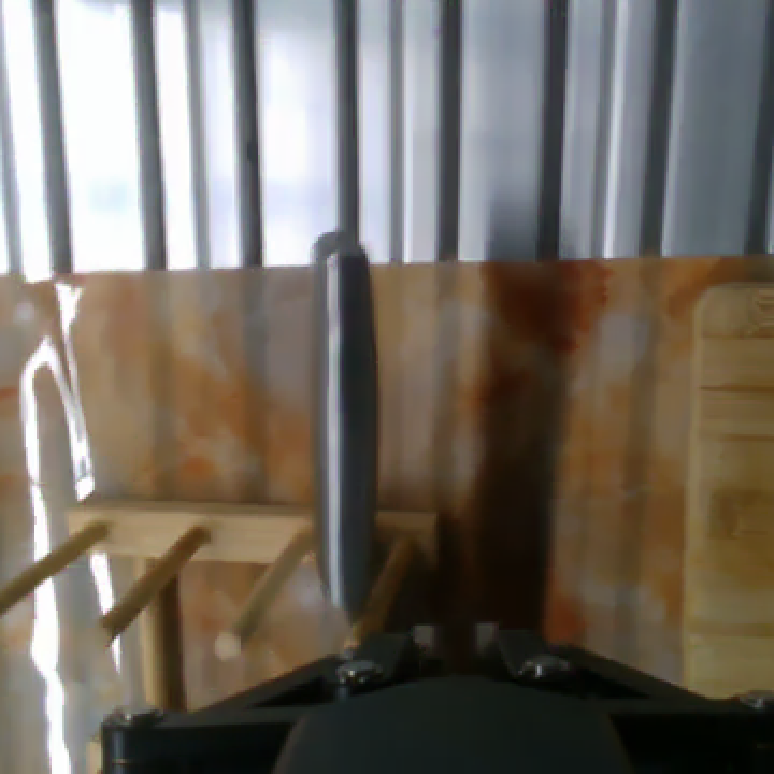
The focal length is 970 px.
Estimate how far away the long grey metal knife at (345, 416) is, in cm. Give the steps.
Real span: about 12.3 cm
Edge pixels: (343, 235), (348, 611)
Span in pixels = sqrt((348 - 343)^2 + (611 - 235)^2) = 376 px
Distance = focal length * real span / span in pixels = 970 * 12.3 / 376 = 31.7 cm
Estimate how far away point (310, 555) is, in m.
0.42
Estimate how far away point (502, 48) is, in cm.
36.9
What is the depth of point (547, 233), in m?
0.38
